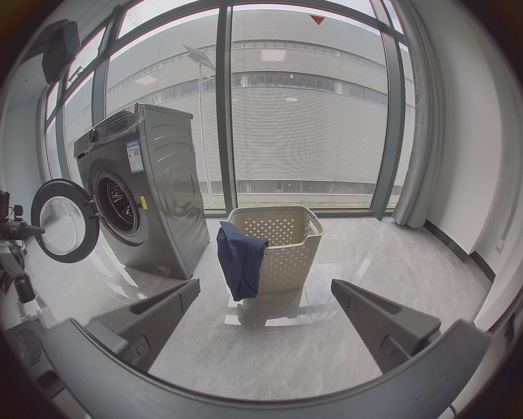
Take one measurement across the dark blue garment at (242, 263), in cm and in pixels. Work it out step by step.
Physical size: about 15.2 cm
Opposite edges: (217, 258), (260, 267)
Size in the image = sqrt((260 - 217)^2 + (267 - 258)^2) = 44 px
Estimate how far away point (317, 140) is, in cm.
105.4
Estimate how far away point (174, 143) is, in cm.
53.7
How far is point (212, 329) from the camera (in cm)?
46.2
